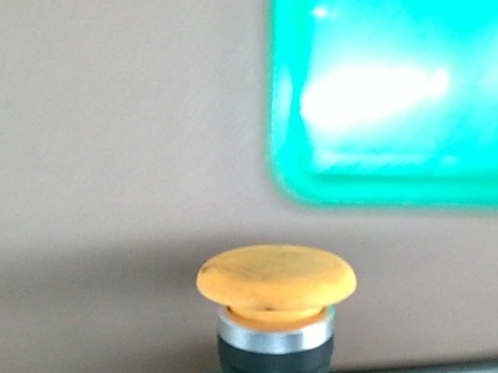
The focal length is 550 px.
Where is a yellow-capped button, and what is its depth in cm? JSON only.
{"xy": [273, 286], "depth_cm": 13.4}
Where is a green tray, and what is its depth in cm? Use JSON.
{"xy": [491, 47], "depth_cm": 32.1}
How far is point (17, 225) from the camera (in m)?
0.312
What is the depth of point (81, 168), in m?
0.311
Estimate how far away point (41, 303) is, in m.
0.318
